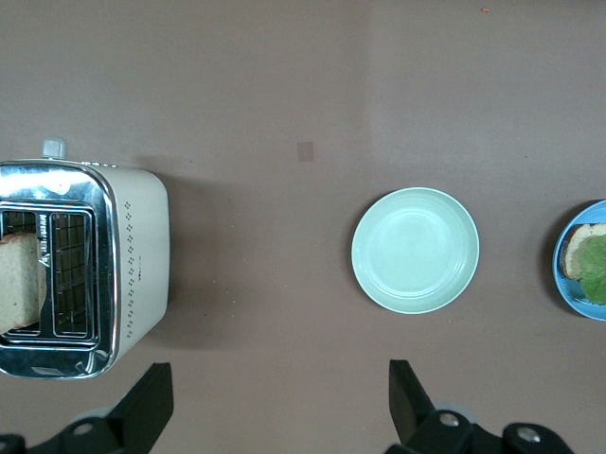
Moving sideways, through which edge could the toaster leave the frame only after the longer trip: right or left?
right
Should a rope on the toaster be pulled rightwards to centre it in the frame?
yes
